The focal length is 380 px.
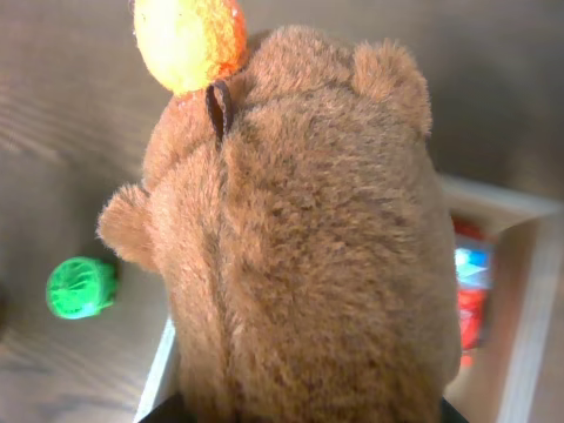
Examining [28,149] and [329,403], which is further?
[28,149]

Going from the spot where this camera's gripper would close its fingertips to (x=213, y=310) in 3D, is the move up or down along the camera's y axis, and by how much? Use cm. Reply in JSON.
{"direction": "up", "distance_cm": 1.8}

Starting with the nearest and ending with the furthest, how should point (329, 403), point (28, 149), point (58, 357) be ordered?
point (329, 403)
point (58, 357)
point (28, 149)

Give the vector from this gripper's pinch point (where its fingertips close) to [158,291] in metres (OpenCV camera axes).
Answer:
(-0.115, 0.037, 0.249)

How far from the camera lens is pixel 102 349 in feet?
1.141

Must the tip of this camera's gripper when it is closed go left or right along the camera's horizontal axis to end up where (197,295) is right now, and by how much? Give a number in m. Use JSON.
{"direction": "left", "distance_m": 0.020}

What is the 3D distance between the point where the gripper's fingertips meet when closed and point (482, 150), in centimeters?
26.8

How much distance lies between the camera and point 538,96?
0.958 feet

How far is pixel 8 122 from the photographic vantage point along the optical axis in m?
0.419

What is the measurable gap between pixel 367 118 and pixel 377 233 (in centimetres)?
2.3

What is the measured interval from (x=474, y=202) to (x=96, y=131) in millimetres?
352

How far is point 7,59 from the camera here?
43.6cm

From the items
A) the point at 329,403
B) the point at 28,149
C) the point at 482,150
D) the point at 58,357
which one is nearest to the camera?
the point at 329,403

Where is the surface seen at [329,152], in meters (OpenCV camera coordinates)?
(0.009, -0.011, 0.070)

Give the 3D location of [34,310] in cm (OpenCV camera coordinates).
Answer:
(-23.2, 9.3, 37.2)

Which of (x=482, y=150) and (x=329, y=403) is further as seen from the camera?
(x=482, y=150)

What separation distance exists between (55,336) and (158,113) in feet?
0.747

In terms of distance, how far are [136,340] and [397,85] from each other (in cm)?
33.6

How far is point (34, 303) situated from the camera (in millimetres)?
373

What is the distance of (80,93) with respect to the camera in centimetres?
40.4

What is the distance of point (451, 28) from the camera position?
318 millimetres

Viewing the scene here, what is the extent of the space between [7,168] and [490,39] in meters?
0.481

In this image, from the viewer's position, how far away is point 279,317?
0.061 meters

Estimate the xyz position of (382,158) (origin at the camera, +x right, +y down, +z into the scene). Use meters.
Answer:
(0.019, -0.010, 0.069)

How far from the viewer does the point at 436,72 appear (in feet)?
1.036

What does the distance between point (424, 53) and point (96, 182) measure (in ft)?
1.071

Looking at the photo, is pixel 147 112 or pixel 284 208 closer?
pixel 284 208
